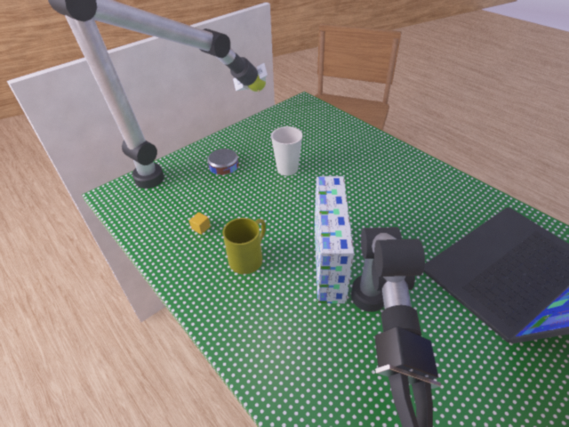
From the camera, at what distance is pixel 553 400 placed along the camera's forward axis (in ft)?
2.144

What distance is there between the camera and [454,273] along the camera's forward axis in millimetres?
826

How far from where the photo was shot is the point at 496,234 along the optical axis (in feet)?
2.952

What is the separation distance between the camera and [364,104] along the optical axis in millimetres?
2220

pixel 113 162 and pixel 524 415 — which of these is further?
pixel 113 162

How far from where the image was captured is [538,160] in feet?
8.393

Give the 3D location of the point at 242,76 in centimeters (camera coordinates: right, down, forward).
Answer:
(-12.5, -40.2, 115.8)

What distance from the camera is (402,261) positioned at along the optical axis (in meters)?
0.550

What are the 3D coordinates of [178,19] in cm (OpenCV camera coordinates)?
(-86.6, -158.3, 320.0)

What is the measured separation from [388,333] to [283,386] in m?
0.228

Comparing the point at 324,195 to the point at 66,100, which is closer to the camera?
the point at 324,195

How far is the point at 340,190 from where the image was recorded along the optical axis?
0.797 metres

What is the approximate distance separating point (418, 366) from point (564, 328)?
0.265 m

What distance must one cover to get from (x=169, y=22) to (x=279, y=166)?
0.434 m

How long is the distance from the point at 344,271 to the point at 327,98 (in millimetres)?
1748

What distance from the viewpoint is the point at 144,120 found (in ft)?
4.176

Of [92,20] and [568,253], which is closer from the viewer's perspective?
[92,20]
